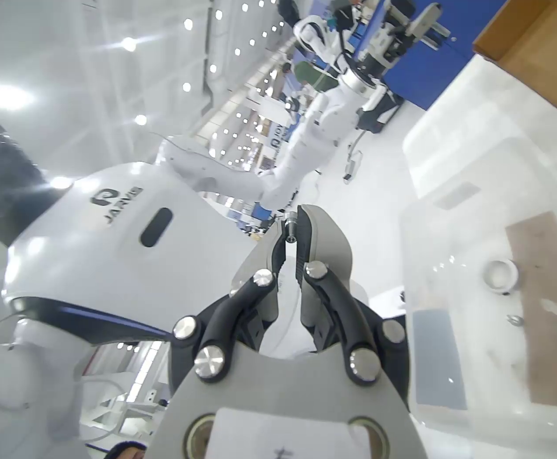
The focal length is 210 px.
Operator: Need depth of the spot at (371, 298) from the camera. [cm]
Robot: Its depth is about 103.1 cm.
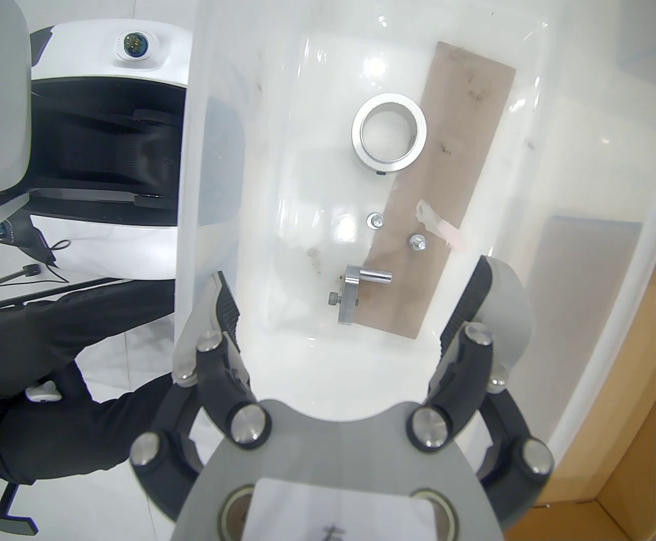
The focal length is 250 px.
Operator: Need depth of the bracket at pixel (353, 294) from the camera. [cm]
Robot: Its depth is about 19.6 cm.
